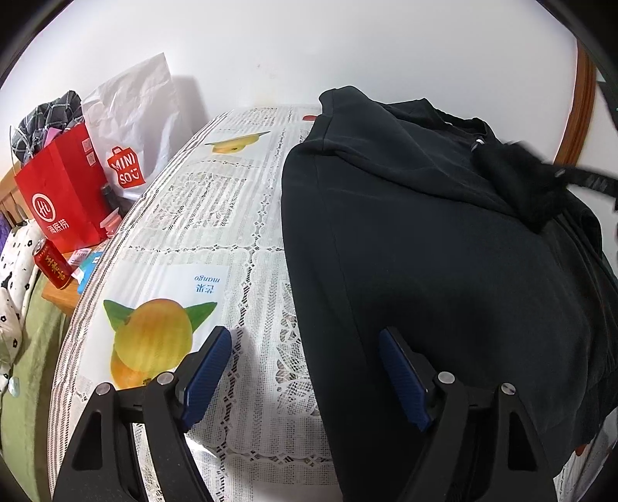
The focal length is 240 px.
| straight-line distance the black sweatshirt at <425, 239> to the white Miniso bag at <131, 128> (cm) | 48.6 |
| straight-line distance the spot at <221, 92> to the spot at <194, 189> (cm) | 34.5 |
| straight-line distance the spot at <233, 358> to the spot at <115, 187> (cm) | 52.4 |
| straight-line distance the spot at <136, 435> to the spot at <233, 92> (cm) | 54.2 |
